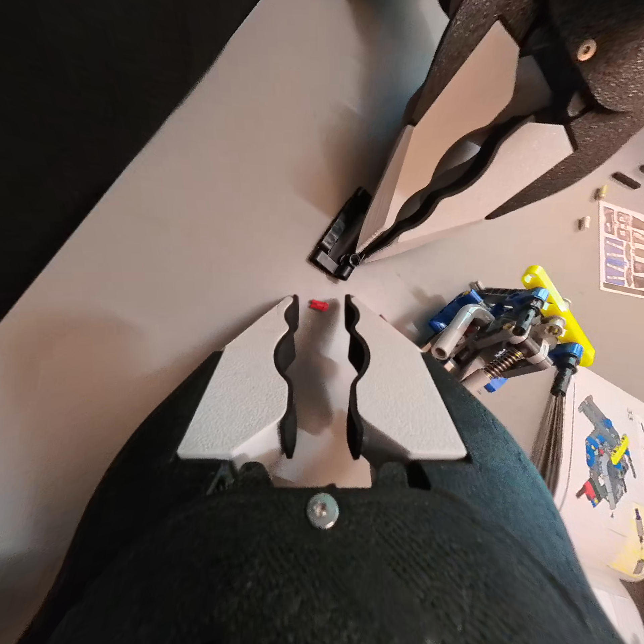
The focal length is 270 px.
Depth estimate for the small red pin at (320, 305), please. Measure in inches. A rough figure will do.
6
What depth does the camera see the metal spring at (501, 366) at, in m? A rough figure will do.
0.13
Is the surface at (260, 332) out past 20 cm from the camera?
No
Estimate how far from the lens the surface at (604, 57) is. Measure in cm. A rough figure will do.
10
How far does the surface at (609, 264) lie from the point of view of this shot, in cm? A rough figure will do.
23
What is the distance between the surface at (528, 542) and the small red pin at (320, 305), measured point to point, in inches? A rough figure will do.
5
